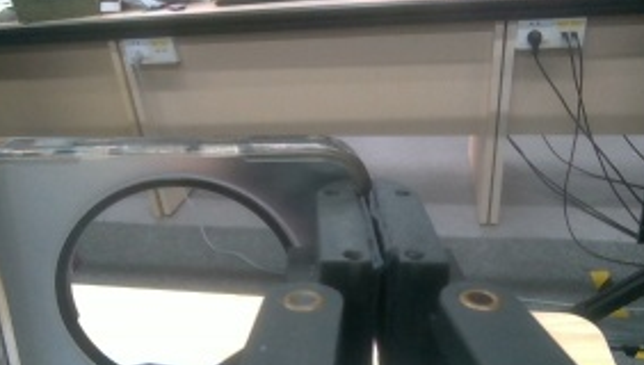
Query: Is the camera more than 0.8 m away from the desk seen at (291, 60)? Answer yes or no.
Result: yes
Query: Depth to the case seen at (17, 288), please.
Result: ~0.13 m
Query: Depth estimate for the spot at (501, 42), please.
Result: ~1.41 m
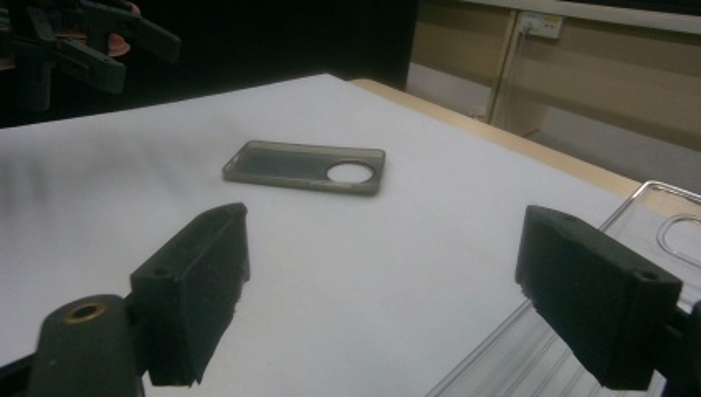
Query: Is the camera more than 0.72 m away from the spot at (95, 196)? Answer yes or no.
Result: no
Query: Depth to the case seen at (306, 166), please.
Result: ~0.40 m
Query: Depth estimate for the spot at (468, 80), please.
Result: ~1.83 m
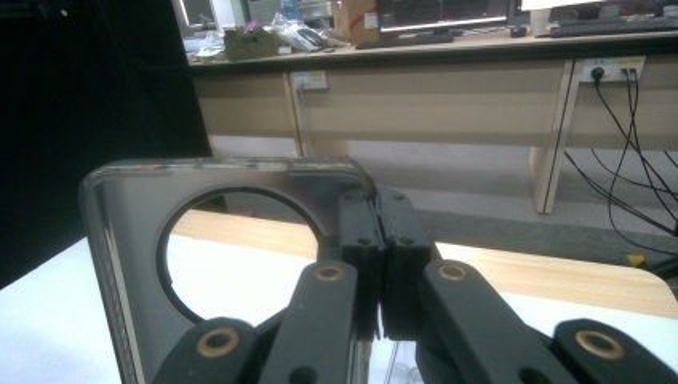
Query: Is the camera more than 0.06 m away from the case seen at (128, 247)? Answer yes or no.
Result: yes
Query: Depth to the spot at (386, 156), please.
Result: ~2.34 m
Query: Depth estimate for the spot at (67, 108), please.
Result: ~1.16 m
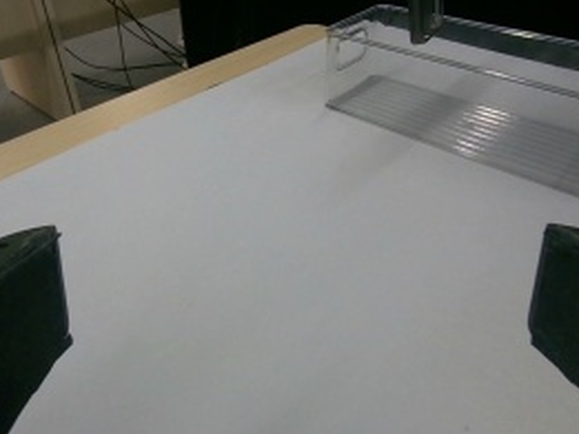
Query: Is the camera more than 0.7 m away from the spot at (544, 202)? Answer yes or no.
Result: no
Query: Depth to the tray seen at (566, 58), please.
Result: ~0.39 m
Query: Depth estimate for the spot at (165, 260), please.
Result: ~0.30 m
